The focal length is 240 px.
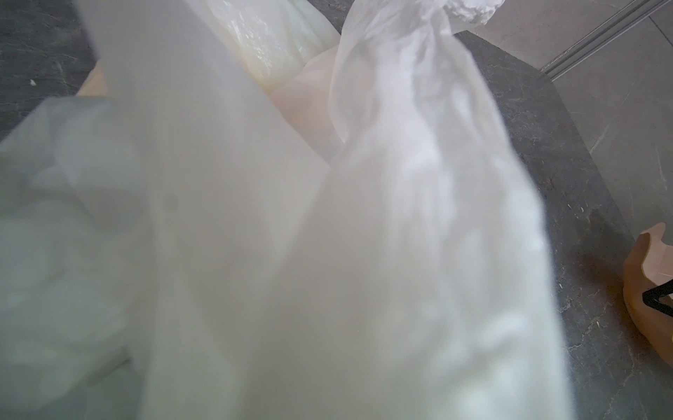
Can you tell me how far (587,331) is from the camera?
319mm

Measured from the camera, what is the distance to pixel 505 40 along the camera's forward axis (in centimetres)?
58.1

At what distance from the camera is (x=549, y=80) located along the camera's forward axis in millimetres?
650

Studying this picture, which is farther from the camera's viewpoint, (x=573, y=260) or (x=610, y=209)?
(x=610, y=209)

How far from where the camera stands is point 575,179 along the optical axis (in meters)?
0.487

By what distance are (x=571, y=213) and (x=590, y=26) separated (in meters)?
0.502

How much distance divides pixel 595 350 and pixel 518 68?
0.567m

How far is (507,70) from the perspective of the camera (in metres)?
0.540

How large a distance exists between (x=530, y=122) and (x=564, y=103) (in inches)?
12.84

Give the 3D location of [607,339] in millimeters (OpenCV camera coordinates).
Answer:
(384, 185, 333)

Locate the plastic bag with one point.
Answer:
(364,218)

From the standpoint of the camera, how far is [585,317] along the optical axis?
0.328 metres

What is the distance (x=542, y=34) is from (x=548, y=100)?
0.512 ft

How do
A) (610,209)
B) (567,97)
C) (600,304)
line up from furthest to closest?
(567,97), (610,209), (600,304)

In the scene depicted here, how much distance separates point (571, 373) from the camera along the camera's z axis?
10.93 inches

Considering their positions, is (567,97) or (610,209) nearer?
(610,209)

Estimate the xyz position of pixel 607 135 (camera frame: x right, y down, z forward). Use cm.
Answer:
(68.9, -15.2, 59.5)

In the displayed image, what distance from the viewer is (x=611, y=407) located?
287mm
